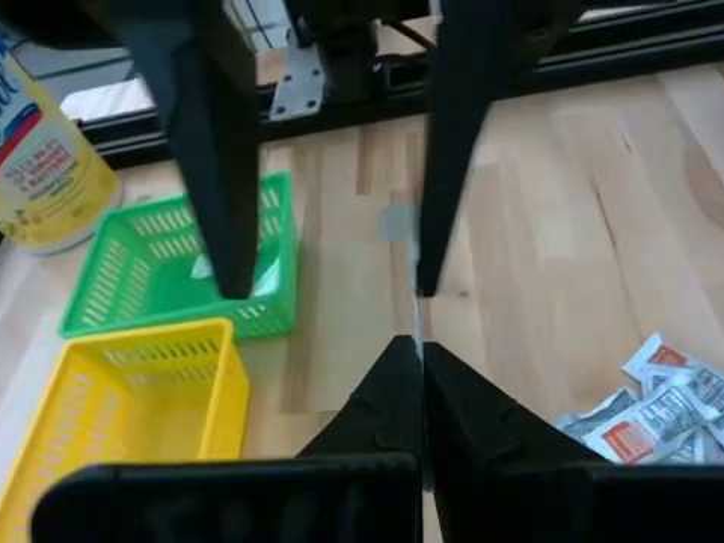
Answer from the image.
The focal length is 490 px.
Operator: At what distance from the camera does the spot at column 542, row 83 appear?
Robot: ~42.5 centimeters.
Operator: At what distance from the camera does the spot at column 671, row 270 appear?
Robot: ~29.7 centimeters.
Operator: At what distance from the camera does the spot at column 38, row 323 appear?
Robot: ~40.6 centimeters.
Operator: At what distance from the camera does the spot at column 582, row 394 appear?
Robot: ~26.6 centimeters.
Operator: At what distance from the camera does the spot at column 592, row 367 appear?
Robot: ~27.3 centimeters.
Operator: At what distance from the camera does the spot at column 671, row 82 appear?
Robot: ~39.9 centimeters.
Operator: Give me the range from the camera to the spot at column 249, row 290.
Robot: ~11.0 centimeters.
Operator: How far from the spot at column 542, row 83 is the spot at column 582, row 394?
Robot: ~28.5 centimeters.
